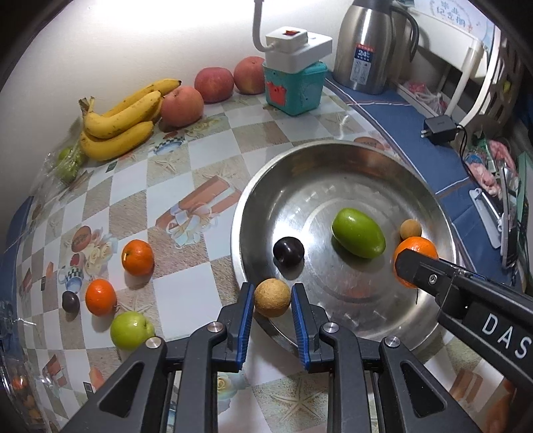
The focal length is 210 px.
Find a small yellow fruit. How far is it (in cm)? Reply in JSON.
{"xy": [272, 293], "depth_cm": 11.7}
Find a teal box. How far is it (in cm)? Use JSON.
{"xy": [295, 94], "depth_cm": 24.4}
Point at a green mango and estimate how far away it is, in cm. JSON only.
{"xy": [356, 230], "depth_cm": 16.6}
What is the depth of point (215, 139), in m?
0.260
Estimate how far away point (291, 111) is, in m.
0.274
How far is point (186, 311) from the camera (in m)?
0.170
